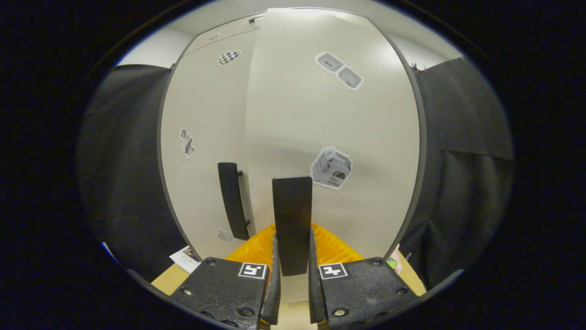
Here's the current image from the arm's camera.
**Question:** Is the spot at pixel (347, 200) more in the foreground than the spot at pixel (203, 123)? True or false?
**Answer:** True

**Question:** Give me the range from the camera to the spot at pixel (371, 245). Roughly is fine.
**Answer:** 212 millimetres

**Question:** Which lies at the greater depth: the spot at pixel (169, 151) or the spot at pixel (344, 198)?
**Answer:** The spot at pixel (169, 151)

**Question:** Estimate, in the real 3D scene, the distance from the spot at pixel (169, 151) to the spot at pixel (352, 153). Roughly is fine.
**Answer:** 334 millimetres

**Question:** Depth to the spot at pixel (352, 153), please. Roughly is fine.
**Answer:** 154 millimetres

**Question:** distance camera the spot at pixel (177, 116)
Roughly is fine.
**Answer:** 208 millimetres

